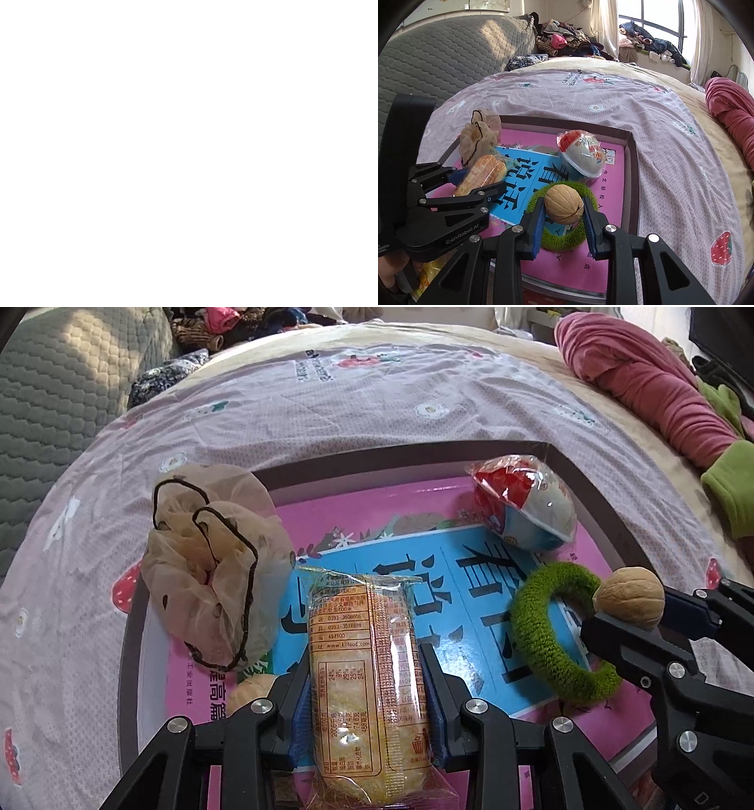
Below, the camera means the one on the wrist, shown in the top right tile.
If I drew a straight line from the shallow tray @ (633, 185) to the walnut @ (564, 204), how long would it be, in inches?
3.8 in
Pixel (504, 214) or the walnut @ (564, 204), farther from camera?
Pixel (504, 214)
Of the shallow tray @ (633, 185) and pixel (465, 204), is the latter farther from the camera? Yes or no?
No
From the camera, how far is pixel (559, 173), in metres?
0.196 m
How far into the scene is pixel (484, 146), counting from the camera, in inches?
7.7 in
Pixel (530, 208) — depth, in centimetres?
14.7 cm
